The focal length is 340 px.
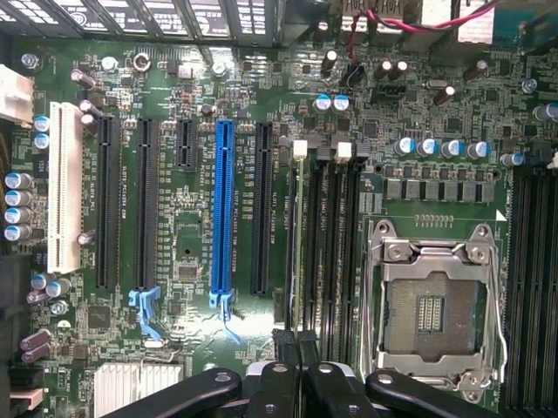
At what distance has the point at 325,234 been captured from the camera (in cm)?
18.8

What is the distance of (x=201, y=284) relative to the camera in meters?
0.189

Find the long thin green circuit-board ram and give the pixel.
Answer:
[299,244]

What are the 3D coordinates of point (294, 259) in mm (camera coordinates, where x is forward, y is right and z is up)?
(187, 9, -25)

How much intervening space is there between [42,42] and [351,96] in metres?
0.169

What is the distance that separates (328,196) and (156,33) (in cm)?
12.3

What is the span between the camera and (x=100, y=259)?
0.584 feet

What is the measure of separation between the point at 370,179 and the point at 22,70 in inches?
7.74

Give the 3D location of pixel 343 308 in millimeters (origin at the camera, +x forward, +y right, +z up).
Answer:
(189, 36, -53)

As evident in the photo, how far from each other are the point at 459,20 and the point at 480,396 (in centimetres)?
20.0

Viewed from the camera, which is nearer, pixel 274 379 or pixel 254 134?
pixel 274 379

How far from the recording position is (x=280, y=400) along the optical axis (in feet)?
0.268

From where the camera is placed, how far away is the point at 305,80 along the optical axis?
18.6 cm

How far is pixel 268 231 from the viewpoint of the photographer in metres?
0.186

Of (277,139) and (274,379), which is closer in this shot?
(274,379)

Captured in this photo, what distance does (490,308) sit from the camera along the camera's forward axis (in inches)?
7.50

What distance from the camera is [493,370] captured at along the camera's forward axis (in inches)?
7.53
